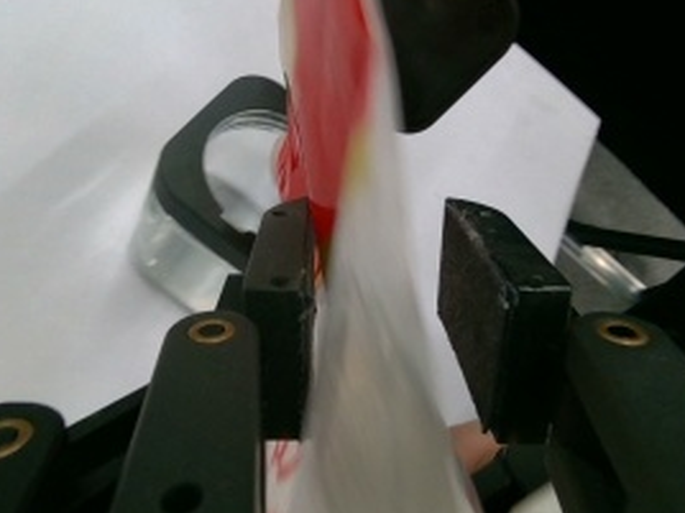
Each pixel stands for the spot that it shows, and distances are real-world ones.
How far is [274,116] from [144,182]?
0.088 m

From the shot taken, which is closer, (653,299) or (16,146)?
(16,146)

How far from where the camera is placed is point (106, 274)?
0.249 m

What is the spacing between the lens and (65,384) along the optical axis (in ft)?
0.741

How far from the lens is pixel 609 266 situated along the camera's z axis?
4.466 ft

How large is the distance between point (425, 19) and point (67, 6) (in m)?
0.204

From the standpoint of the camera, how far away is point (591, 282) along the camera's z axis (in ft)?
4.331

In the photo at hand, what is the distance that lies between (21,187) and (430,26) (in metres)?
0.189

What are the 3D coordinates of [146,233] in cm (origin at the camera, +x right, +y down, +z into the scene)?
(-9.4, -1.1, 26.3)

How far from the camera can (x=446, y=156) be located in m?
0.373

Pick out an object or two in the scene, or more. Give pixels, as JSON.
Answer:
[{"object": "clear jar", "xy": [200, 220]}]

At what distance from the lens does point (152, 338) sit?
9.81 inches

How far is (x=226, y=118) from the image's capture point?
0.209 m

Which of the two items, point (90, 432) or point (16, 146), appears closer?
point (90, 432)

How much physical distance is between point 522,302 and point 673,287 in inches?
17.92

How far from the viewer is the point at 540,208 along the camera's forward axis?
397 mm

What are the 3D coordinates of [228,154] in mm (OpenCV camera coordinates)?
(-62, -56, 299)

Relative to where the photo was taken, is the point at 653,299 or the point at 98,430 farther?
the point at 653,299
